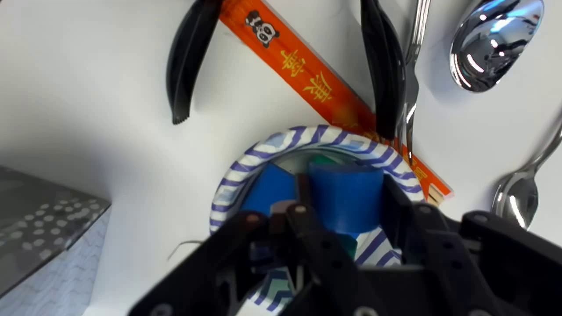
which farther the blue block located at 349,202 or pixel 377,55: Pixel 377,55.
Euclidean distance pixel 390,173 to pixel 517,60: 11.7cm.
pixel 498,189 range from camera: 24.5cm.
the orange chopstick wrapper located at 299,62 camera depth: 21.9cm.
